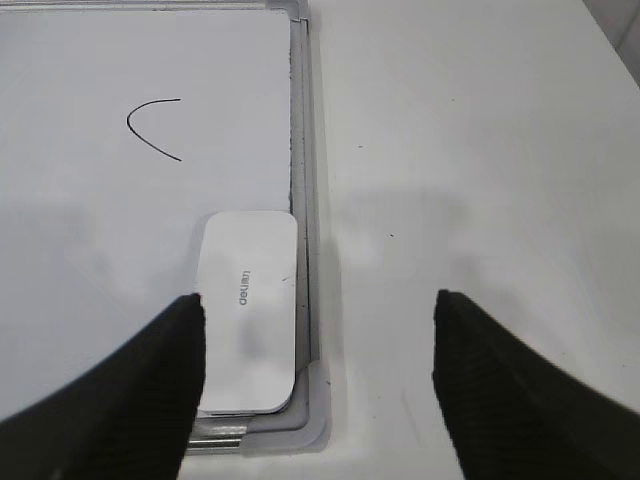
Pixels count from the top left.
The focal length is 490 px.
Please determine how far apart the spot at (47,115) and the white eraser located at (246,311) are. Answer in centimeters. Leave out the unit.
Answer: 27.8
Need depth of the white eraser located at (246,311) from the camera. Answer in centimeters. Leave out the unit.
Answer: 28.9
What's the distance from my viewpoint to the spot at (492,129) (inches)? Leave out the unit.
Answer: 17.3
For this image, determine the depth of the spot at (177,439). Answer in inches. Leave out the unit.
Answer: 3.9
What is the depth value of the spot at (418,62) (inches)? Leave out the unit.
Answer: 19.4
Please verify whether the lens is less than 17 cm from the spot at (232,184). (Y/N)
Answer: N
